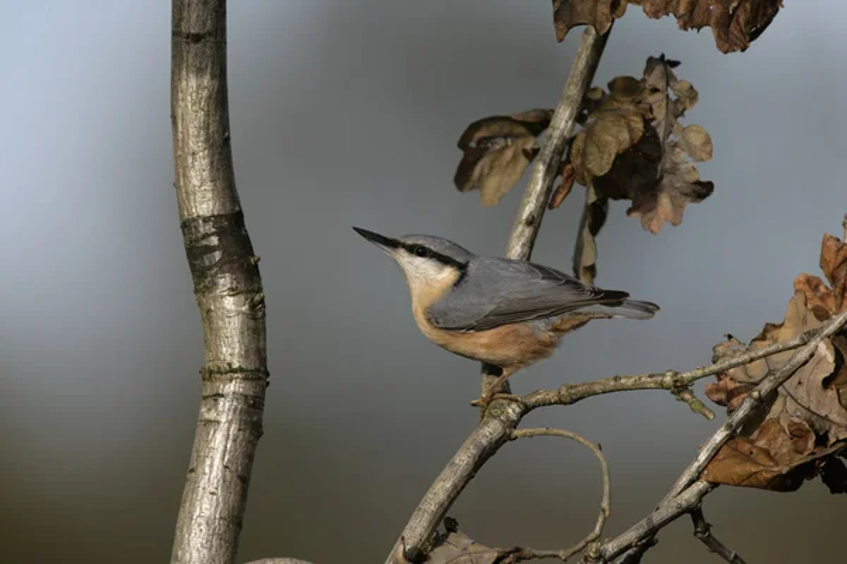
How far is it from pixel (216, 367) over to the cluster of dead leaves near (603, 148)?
0.216 m.
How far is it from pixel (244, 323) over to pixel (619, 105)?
0.229 m.
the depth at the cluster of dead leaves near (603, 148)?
0.582 m.
